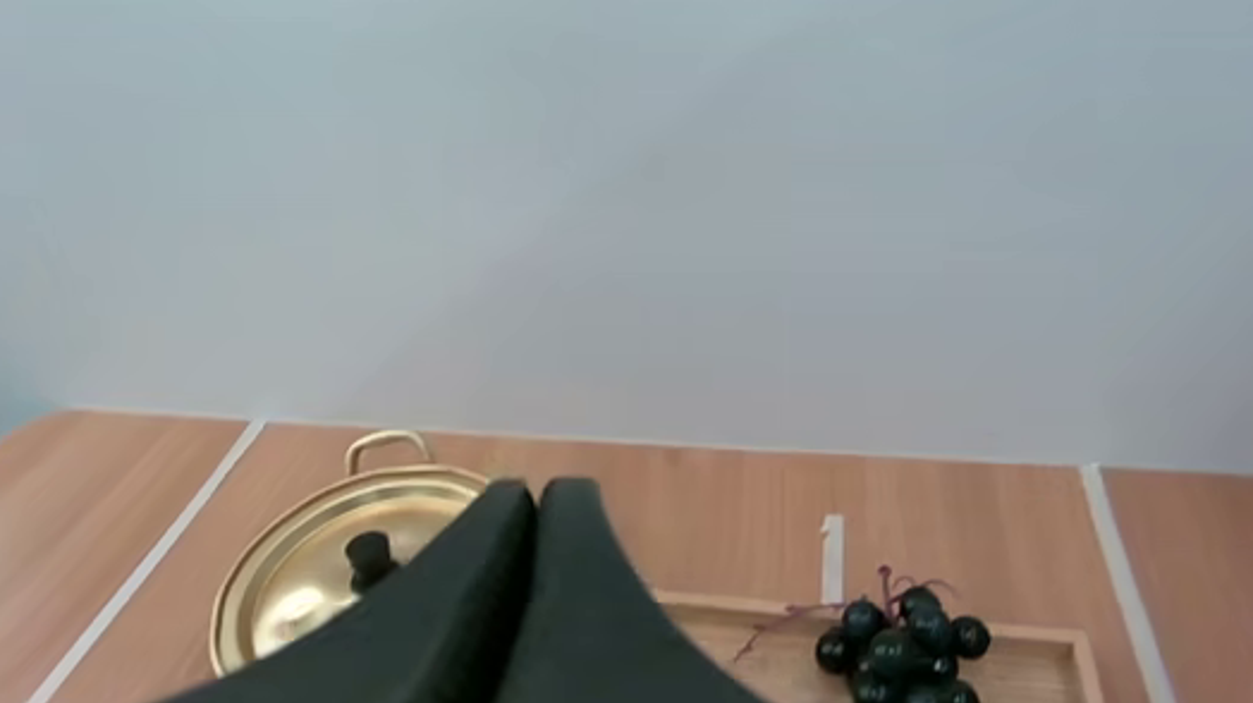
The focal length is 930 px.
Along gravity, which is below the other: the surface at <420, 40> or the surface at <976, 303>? It's the surface at <976, 303>.
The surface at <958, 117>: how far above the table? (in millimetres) It's 247 millimetres up.
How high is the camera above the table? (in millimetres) The camera is at 446 millimetres.
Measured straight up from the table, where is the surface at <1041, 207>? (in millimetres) It's 193 millimetres up.
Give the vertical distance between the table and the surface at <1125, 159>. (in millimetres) It's 222 millimetres up.
